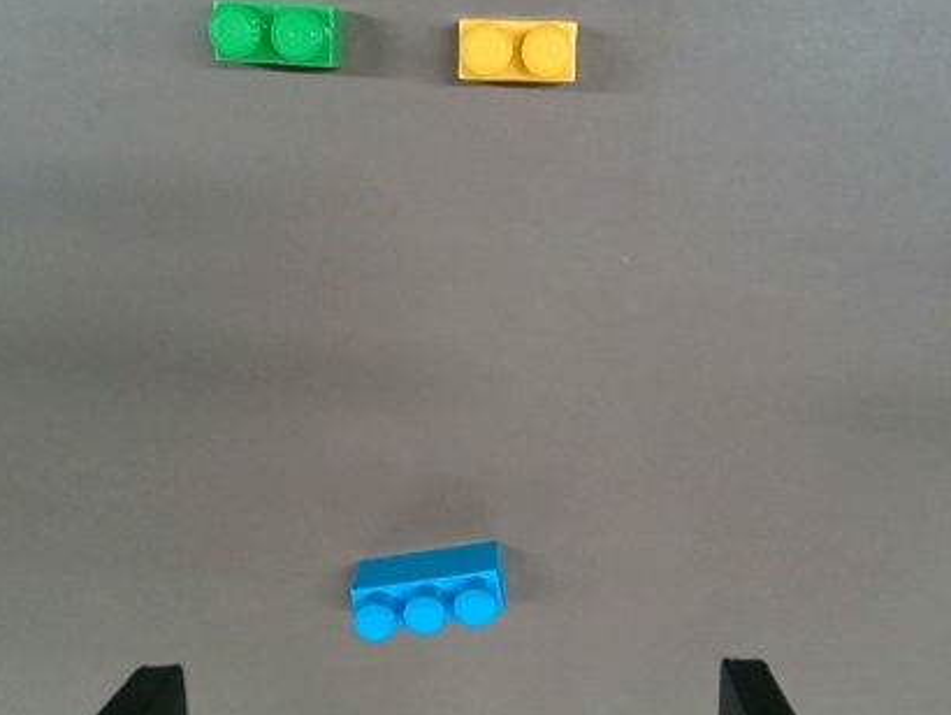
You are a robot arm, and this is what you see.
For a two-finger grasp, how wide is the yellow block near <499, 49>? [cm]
Roughly 3.3 cm
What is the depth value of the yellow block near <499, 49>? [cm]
Roughly 46.7 cm
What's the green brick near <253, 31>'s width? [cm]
Roughly 3.3 cm
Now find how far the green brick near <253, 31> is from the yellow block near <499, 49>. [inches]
Roughly 5.0 in
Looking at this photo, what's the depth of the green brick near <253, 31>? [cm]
Roughly 46.4 cm
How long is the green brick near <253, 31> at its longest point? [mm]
Roughly 68 mm
